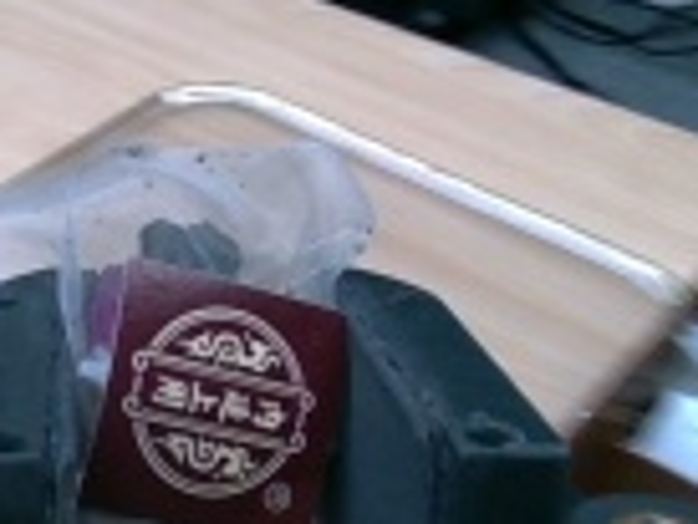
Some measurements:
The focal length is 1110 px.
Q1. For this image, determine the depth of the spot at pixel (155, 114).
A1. 49.9 centimeters.

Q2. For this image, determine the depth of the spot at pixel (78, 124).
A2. 49.0 centimeters.

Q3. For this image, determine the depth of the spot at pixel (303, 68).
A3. 53.9 centimeters.

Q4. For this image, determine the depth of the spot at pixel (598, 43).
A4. 187.2 centimeters.

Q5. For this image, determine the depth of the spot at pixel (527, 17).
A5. 186.9 centimeters.

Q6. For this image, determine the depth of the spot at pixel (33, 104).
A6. 50.3 centimeters.

